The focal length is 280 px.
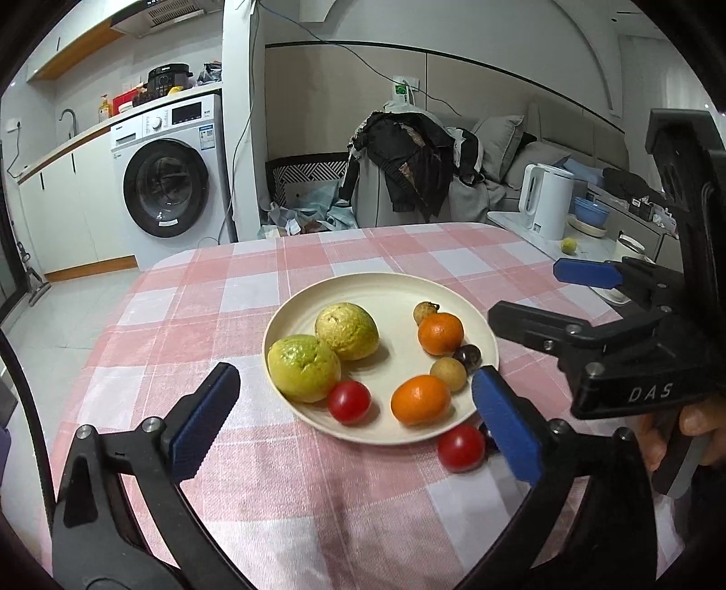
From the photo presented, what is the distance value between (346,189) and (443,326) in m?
1.550

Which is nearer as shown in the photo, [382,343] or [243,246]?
[382,343]

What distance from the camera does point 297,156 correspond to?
5.740 feet

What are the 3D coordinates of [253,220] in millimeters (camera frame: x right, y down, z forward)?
(-592, -374, 1500)

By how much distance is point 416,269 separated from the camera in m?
0.440

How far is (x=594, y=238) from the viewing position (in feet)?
3.071

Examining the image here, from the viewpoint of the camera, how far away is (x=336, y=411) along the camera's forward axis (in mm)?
205

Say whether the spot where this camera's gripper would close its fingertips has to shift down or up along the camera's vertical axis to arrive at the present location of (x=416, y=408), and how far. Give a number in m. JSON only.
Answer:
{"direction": "down", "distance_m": 0.058}

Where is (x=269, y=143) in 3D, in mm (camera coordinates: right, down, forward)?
(-589, -964, 1660)

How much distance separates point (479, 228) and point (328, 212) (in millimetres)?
1263

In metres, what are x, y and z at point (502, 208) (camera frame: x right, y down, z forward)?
(0.846, -0.444, 1.422)

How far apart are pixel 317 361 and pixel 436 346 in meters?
0.122

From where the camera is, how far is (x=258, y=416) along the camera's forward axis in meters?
0.224

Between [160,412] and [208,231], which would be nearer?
[160,412]

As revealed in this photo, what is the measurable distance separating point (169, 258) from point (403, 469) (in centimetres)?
56.9

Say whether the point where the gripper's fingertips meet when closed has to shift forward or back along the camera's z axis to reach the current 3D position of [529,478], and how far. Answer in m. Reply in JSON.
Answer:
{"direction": "back", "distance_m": 0.076}

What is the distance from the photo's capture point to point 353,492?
6.60 inches

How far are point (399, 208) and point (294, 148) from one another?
947 mm

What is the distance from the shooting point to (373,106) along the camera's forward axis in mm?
1641

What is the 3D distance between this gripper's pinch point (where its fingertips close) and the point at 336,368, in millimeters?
100

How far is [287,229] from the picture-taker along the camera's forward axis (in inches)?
56.66

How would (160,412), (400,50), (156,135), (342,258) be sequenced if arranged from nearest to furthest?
(160,412)
(342,258)
(156,135)
(400,50)

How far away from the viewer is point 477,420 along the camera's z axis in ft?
0.697

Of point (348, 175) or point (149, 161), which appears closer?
point (149, 161)

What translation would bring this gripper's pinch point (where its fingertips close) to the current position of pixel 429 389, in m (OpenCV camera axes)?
(0.055, 0.044, 0.066)

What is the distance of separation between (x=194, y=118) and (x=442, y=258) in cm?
140.2

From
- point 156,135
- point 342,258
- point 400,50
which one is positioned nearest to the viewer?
point 342,258
